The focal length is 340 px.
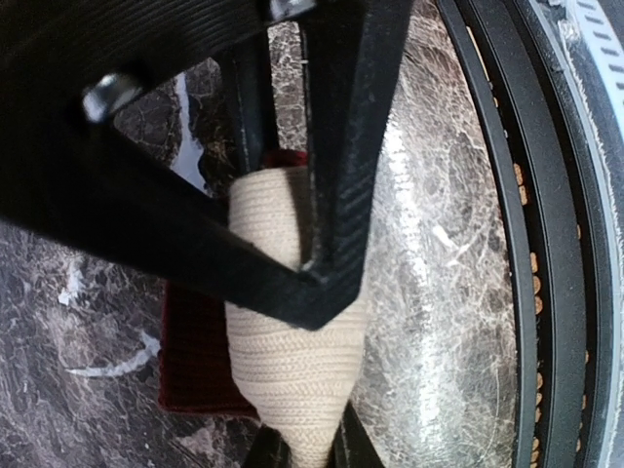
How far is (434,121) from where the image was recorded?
11.4 centimetres

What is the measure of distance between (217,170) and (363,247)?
0.227 feet

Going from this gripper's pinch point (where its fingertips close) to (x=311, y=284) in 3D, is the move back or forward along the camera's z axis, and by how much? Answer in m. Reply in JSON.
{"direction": "back", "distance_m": 0.025}

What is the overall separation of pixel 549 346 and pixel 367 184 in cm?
11.8

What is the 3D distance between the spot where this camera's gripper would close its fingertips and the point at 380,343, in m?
0.033

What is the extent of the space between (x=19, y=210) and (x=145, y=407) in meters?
0.109

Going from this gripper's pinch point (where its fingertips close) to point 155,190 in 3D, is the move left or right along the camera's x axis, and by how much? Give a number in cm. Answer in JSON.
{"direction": "left", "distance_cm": 2.4}

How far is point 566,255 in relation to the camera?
4.25 inches

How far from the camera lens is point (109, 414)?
0.108m

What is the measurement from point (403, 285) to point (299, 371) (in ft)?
0.175

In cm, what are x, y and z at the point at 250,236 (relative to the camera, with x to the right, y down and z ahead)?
(-1.1, 0.0, 6.9)

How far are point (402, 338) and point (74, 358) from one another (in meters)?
0.129

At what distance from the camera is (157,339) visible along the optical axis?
110 mm

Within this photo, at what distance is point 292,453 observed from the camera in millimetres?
67

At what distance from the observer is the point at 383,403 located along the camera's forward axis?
0.348 ft

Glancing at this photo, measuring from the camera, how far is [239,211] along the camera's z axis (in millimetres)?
71

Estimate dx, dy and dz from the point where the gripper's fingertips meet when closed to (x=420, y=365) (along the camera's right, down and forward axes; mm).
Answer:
(39, -6, 17)

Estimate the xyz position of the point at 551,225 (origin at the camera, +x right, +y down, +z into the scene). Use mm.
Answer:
(99, -4, 109)

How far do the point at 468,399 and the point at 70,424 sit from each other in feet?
0.549

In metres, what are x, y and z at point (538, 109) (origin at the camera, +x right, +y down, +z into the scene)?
(0.101, -0.054, 0.113)

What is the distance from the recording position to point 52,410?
0.354ft

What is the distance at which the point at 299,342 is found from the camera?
72 mm
